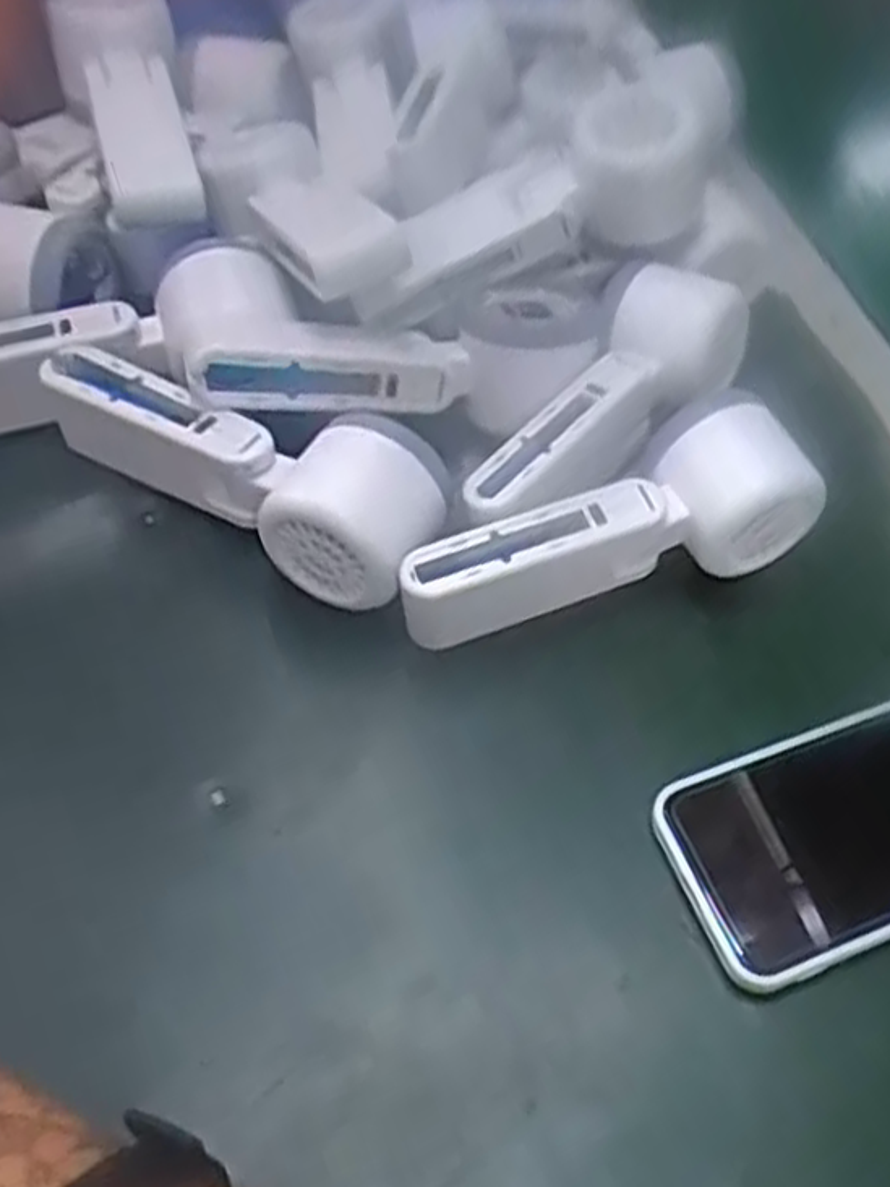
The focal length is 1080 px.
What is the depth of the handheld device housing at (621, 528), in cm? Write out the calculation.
Endpoints: (417, 646), (801, 447)
Actual size: about 16.3 cm
Size in pixels = sqrt((801 - 417)^2 + (646 - 447)^2) = 433 px
Distance from the camera = focal length * actual size / size in pixels = 1080 * 16.3 / 433 = 40.7 cm
